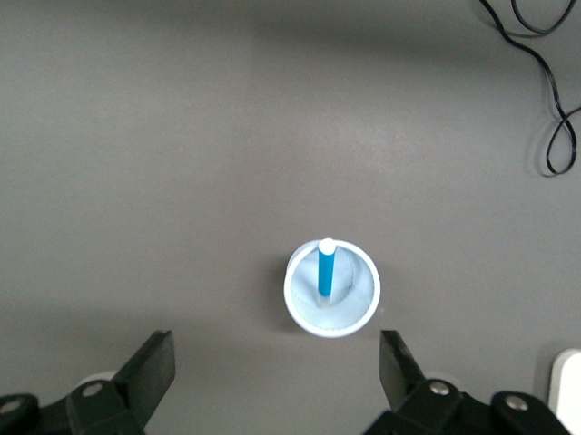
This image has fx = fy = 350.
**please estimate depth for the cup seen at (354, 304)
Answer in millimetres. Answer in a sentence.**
Measured from the camera, the cup seen at (354, 304) is 379 millimetres away.

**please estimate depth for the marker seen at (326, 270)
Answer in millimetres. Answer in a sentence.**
Measured from the camera, the marker seen at (326, 270) is 335 millimetres away.

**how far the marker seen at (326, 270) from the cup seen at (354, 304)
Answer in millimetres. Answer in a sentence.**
Between the marker seen at (326, 270) and the cup seen at (354, 304), the distance is 70 millimetres.

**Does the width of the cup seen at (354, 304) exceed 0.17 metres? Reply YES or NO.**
NO.

